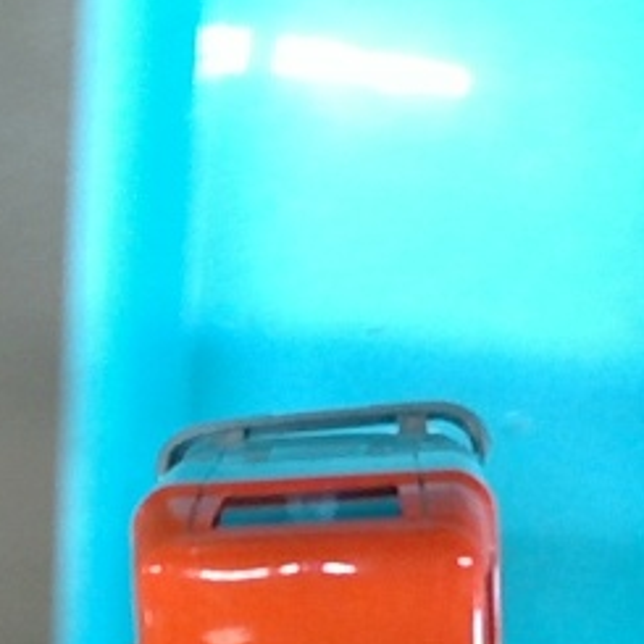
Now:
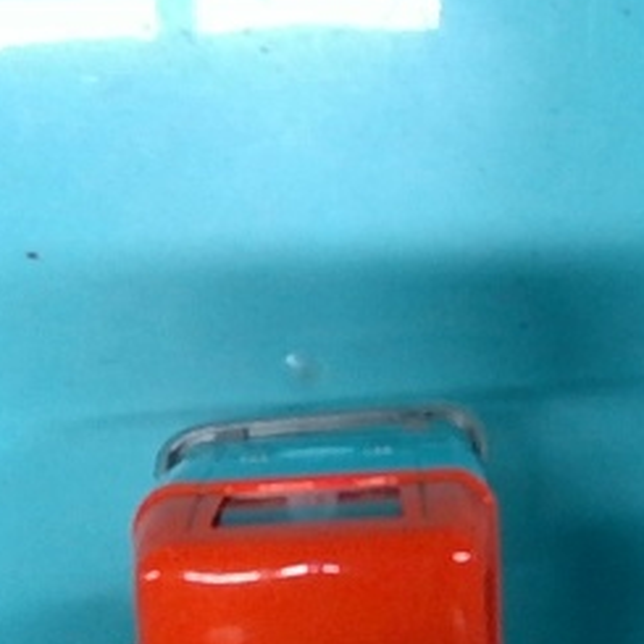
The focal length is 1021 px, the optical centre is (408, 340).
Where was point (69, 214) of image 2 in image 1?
[405, 303]
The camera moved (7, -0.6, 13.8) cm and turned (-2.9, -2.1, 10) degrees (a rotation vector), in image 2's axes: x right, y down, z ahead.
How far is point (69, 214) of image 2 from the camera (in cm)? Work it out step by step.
In image 1: (405, 303)
Lens distortion: small
Corrected for the turn = (405, 303) rotated by (2.9, 2.1, -10) degrees = (431, 249)
Parallax in x = 431 - 69 = 362 px
Pixels from centre = 431 - 408 = 23 px
Depth = (focal length · move right - pixels from centre · move ahead) / parallax = (1021 · 7 - 23 · 13.8) / 362 = (7147 - 317.4) / 362 = 6829.6 / 362 = 18.9 cm
